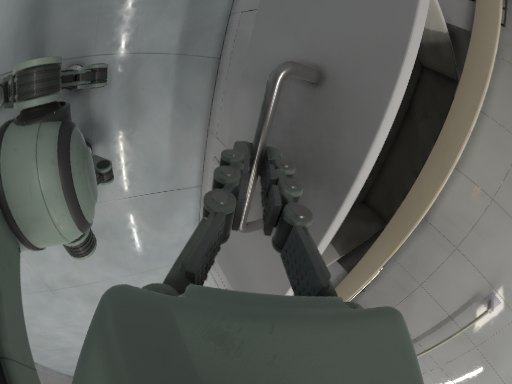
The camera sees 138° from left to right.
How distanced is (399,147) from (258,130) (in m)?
0.533

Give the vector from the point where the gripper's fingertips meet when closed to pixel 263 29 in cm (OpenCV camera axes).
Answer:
(0.8, -14.0, 1.5)

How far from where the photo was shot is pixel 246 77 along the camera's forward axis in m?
0.200

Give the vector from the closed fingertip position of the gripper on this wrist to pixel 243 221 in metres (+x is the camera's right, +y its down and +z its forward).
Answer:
(-0.010, 0.042, 0.029)

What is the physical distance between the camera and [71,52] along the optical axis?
0.391 m

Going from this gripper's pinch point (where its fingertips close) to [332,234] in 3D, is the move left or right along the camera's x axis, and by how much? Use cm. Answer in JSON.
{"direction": "right", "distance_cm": 6.0}

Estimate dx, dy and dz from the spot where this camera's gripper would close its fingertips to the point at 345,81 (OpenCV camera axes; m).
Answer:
(0.057, -0.053, -0.035)

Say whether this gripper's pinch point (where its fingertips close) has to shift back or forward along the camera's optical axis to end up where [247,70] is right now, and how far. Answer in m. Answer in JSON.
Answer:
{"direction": "forward", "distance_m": 0.048}

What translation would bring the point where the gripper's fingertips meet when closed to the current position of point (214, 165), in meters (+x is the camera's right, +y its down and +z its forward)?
(-0.173, -0.094, 0.724)

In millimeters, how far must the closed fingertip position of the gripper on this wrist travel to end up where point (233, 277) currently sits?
220

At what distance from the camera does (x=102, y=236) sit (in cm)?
86.3

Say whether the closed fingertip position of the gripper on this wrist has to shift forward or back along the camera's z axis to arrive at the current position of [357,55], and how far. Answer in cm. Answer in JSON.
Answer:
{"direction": "back", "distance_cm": 4.7}

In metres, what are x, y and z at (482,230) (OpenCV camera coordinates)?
(0.861, 0.146, 0.465)

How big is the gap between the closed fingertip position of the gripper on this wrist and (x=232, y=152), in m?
0.023

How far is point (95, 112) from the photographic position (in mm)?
567

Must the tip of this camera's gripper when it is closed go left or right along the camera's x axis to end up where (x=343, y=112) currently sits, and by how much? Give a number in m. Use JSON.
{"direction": "right", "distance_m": 0.056}

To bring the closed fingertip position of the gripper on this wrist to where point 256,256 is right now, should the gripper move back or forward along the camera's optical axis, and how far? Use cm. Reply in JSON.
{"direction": "forward", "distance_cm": 9.0}

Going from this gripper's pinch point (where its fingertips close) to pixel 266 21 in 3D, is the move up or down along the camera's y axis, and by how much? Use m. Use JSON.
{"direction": "up", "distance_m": 0.146}

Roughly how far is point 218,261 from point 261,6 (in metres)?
0.370
